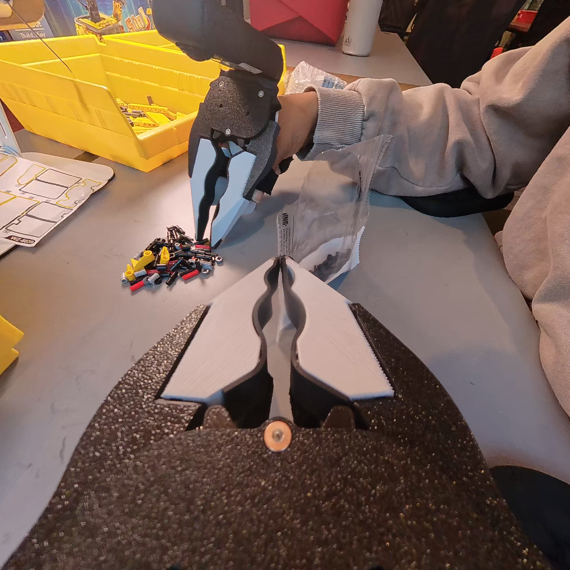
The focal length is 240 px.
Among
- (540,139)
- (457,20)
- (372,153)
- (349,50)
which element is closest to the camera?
(372,153)

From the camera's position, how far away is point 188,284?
233 millimetres

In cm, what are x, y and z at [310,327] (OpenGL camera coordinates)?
(0.9, -1.5, -8.6)

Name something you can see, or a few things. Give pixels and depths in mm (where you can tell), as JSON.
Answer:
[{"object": "printed sheet", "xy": [40, 197], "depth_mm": 283}, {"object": "white bottle", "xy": [359, 28], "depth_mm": 690}, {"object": "clear plastic bag", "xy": [333, 210]}]

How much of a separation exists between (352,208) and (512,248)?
0.238m

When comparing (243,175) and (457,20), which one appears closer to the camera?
(243,175)

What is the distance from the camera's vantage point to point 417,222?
1.062ft

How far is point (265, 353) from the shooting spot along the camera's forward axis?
3.09 inches

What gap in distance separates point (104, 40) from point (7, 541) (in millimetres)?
685

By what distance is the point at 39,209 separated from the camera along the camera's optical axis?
0.897ft

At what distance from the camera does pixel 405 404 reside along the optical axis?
0.062 meters

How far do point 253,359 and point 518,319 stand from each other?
0.288 m

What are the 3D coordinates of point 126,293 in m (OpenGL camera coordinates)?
(-0.148, -0.008, -0.222)

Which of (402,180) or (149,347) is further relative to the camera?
(402,180)

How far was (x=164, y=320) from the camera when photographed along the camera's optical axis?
208 mm

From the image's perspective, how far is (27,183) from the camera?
0.292 metres

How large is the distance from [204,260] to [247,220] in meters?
0.085

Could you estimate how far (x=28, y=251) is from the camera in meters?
0.245
